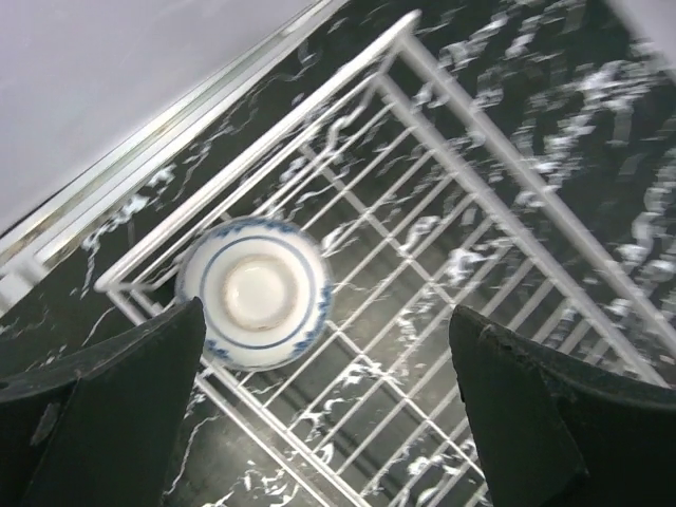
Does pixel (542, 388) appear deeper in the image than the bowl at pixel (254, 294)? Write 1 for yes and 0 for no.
0

